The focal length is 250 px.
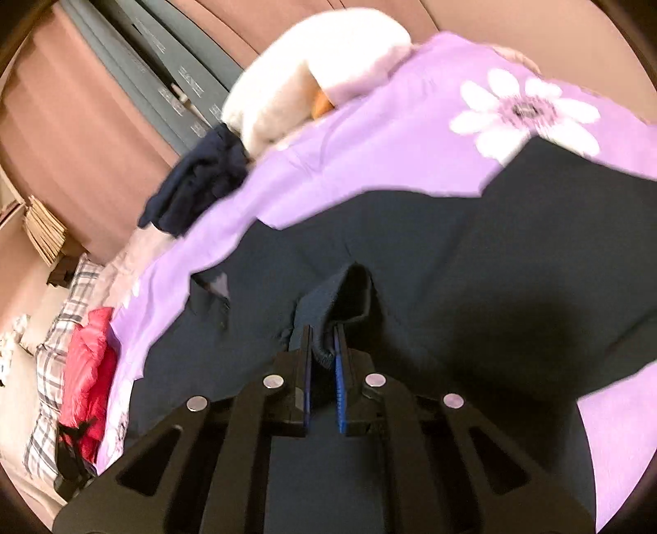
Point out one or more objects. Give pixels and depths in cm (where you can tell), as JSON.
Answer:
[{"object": "jacket sleeve", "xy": [329, 304]}, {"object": "large dark navy jacket", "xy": [472, 267], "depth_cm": 13.0}, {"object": "white plush toy", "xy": [312, 70], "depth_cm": 36.2}, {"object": "red garment", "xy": [88, 362]}]

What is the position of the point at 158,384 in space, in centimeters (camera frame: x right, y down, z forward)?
(-26.4, 18.5, 30.4)

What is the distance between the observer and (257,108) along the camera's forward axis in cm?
45.8

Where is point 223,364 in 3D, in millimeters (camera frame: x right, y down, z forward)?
(-118, 112, 259)

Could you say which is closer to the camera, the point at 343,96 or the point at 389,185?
the point at 389,185

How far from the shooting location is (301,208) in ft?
1.250

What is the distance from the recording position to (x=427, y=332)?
0.459 ft

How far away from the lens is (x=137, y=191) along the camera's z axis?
3.381 feet

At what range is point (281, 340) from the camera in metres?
0.229

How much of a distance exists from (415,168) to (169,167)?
1187 mm

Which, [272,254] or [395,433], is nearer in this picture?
[395,433]

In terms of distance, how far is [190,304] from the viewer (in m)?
0.374

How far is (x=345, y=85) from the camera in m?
0.369

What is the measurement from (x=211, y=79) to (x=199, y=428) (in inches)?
48.26

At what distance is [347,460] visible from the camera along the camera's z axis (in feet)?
0.402

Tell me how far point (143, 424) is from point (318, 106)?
638 mm

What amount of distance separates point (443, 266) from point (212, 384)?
26.3cm

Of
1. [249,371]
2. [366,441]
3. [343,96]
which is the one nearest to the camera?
[366,441]
